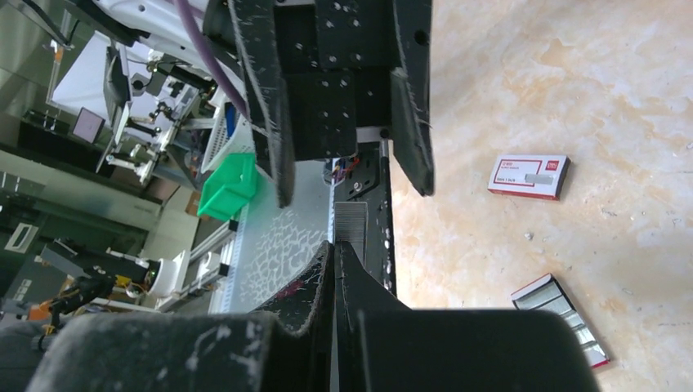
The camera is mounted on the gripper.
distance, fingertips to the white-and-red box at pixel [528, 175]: 25.6 cm
